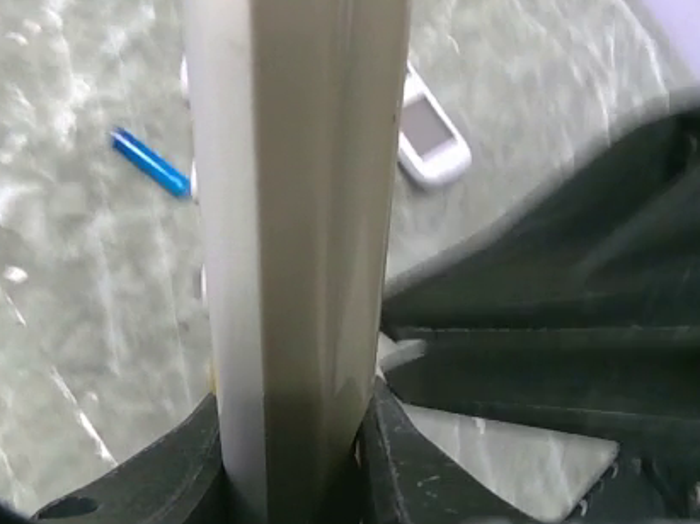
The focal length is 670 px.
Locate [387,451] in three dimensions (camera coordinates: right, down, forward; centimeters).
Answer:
(0.6, 2.8, 9.7)

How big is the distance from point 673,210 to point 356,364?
0.065m

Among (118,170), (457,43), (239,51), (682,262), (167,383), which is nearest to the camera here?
(239,51)

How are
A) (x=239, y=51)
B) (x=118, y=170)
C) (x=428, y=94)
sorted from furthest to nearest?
(x=428, y=94) > (x=118, y=170) > (x=239, y=51)

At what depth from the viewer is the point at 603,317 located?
109mm

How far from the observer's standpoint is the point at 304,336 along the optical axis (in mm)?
77

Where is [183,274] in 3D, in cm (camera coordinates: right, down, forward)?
(-8.0, 0.6, 31.8)

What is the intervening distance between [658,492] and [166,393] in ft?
1.006

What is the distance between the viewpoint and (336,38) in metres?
0.062

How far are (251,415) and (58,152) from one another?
10.60 inches

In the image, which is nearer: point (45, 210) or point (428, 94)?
point (45, 210)

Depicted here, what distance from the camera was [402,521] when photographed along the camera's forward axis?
71 millimetres

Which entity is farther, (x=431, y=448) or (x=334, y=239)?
(x=431, y=448)

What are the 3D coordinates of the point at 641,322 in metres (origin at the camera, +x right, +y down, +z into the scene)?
(0.047, 0.010, 0.106)

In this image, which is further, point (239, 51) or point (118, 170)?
point (118, 170)

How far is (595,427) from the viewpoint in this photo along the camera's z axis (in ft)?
0.381

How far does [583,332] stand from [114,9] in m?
0.328

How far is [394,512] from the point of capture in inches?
2.93

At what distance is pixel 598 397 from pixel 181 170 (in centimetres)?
26.7

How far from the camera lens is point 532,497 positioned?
1.193 ft

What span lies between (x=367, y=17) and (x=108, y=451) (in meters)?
0.253

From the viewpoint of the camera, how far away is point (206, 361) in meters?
0.307

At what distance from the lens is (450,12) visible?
0.489m
